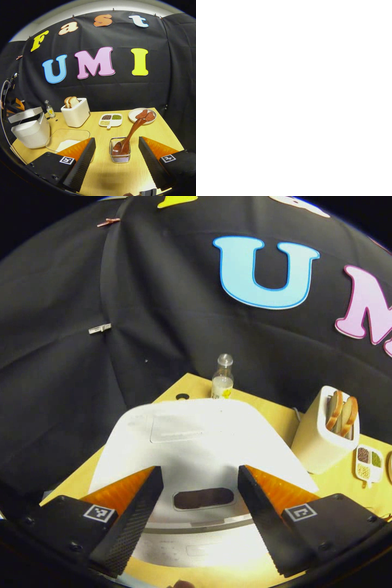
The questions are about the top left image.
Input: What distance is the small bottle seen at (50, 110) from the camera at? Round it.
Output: ~0.72 m.
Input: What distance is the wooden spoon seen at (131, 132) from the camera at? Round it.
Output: ~0.27 m.
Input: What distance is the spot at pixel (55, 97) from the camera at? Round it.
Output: ~0.88 m.
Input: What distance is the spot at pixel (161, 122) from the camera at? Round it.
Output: ~0.42 m.
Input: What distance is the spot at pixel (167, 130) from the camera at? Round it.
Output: ~0.33 m.
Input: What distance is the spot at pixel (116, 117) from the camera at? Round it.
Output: ~0.59 m.
